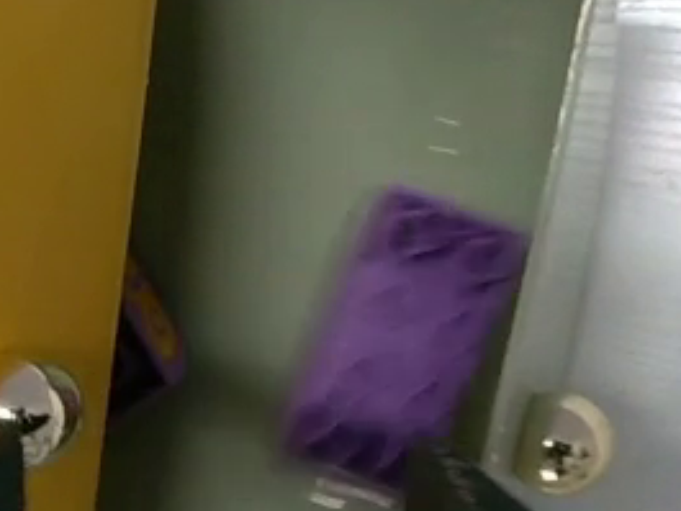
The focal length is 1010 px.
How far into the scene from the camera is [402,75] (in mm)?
205

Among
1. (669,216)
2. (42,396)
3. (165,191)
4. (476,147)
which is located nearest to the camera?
(42,396)

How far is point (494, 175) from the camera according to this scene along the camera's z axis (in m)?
0.199

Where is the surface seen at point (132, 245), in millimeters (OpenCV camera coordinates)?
(-47, -2, 227)

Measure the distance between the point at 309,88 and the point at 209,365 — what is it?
0.066 metres

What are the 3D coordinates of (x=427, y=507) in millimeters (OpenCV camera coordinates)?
(11, 33, 133)

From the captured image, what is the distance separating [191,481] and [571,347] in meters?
0.111

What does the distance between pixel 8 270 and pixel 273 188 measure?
0.203ft

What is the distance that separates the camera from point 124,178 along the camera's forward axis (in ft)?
0.688

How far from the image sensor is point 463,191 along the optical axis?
203mm

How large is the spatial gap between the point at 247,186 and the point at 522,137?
0.196 ft

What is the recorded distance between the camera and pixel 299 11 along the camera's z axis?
0.210 m

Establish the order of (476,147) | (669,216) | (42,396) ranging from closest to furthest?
(42,396)
(476,147)
(669,216)

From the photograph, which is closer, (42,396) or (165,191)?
(42,396)

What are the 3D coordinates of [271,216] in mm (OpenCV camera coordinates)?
(-15, -8, 220)

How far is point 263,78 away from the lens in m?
0.215

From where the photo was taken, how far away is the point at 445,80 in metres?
0.201

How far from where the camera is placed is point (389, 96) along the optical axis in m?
0.207

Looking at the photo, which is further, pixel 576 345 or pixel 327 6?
pixel 576 345

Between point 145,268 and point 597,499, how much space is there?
0.459 ft

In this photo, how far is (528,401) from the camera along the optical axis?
0.213 metres

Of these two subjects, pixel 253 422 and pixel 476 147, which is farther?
pixel 253 422
